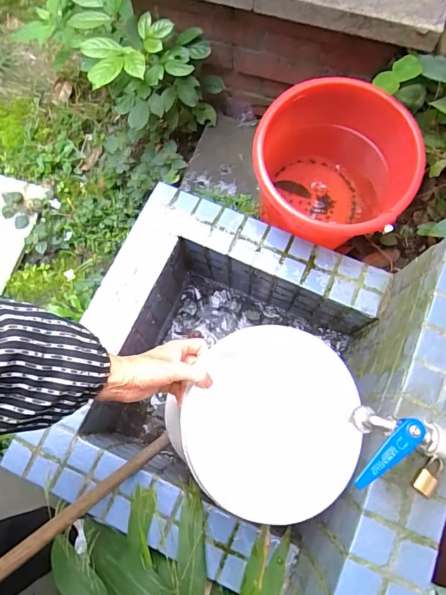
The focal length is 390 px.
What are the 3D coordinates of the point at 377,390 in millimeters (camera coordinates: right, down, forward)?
(227, 136, 574)

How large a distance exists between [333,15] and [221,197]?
420 millimetres

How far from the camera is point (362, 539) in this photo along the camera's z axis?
450 millimetres

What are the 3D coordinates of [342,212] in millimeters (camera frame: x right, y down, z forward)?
(274, -194, 894)

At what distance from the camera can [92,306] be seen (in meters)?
0.737

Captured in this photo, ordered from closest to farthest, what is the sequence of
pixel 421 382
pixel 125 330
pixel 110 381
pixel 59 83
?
pixel 110 381
pixel 421 382
pixel 125 330
pixel 59 83

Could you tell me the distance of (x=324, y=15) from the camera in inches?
27.51

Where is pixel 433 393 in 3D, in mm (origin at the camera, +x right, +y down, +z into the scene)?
(266, 121, 494)

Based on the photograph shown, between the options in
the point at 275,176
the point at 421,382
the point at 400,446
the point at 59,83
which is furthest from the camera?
the point at 59,83

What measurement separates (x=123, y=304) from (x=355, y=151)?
1.895ft

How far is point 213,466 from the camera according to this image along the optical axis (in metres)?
0.473

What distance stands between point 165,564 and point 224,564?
95mm

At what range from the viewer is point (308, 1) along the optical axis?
686 millimetres

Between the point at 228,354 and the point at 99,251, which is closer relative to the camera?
the point at 228,354

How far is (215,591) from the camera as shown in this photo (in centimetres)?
65.1

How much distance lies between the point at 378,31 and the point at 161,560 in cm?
97.0

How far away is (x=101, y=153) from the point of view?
114.2cm

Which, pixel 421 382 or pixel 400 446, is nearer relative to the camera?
pixel 400 446

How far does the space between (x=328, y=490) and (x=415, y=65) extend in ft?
2.266

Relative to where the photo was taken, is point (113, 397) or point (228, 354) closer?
point (113, 397)

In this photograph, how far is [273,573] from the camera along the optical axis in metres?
0.601

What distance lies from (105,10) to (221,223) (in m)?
0.503

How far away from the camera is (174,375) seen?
0.437 metres
